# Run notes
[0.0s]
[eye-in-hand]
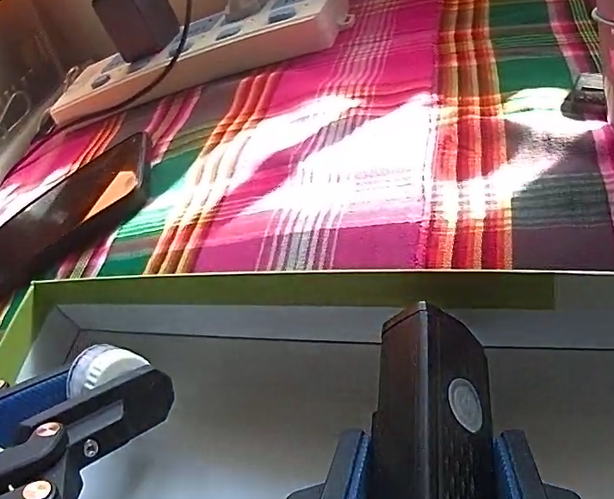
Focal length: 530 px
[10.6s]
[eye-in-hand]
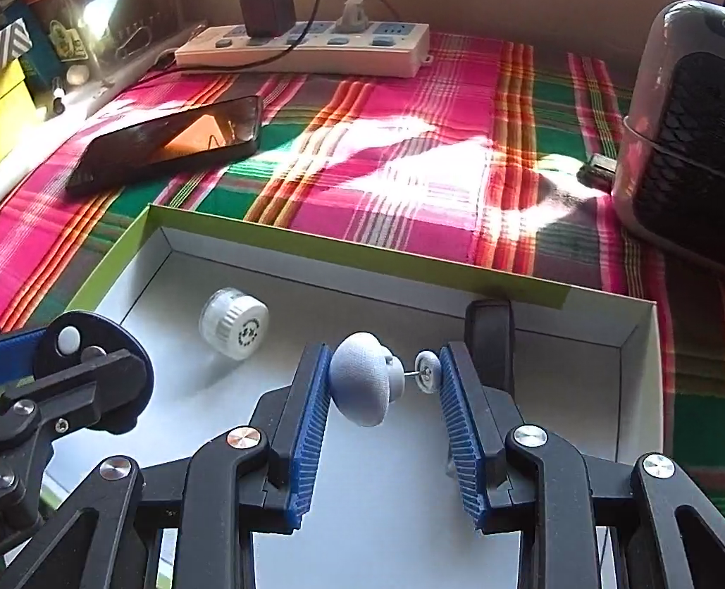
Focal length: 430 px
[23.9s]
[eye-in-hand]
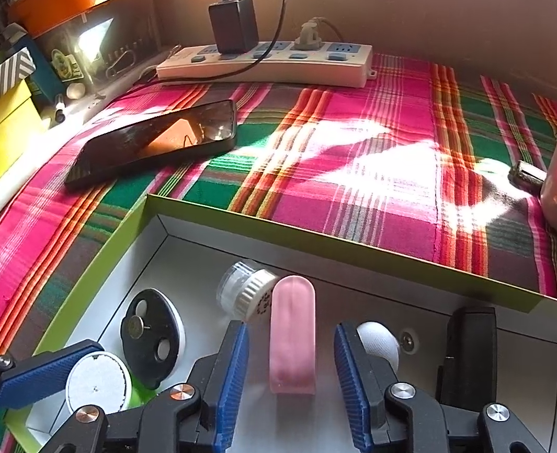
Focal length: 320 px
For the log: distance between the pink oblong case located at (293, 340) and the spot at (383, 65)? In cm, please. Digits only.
34.4
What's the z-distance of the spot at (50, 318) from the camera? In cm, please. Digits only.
16.6
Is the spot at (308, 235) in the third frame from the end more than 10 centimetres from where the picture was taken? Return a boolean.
true
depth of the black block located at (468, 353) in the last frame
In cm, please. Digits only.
10.0
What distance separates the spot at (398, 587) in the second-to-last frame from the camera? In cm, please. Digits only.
12.8
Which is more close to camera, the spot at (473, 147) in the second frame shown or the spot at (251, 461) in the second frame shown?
spot at (251, 461) in the second frame shown
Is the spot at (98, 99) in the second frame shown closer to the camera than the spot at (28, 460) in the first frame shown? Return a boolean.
false
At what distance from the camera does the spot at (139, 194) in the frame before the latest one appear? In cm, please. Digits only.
26.8
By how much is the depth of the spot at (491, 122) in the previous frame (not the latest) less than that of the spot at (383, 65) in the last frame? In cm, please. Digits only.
5.5
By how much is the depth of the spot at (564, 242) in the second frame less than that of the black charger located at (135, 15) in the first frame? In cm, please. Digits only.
15.0
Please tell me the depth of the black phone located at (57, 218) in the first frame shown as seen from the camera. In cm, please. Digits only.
29.8
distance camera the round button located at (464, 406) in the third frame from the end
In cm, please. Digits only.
10.6
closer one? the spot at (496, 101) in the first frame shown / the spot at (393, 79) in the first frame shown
spot at (496, 101) in the first frame shown
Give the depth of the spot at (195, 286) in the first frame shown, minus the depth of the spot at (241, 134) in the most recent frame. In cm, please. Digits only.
-8.8
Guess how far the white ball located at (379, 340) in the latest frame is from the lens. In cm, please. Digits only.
11.3
